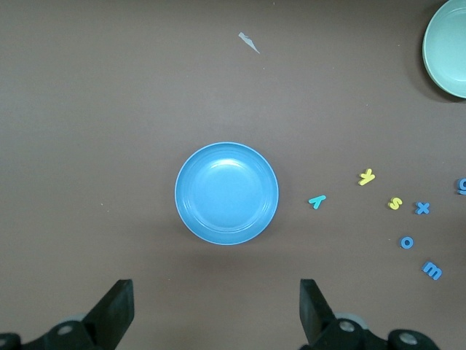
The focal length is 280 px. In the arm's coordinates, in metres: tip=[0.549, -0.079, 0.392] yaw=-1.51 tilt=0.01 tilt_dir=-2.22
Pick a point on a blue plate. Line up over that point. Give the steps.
Blue plate: at (226, 194)
Going straight down, the gripper lands at: (229, 191)
Gap right in the picture ≈ -0.005 m
Gap up in the picture ≈ -0.006 m
Picture right, in the arm's axes = (cos(yaw), sin(yaw)) = (cos(-1.51), sin(-1.51)) = (0.061, -0.998)
Picture up, in the arm's axes = (-sin(yaw), cos(yaw)) = (0.998, 0.061)
Move = gap right · picture right + gap up · picture up = -0.005 · (0.061, -0.998) + (-0.006) · (0.998, 0.061) = (-0.006, 0.005) m
New position = tip + move = (0.549, -0.079) + (-0.006, 0.005) = (0.543, -0.074) m
Distance to move = √((-0.006)² + 0.005²) = 0.008 m
Lined up already (within 0.02 m)? 0.008 < 0.02, so yes
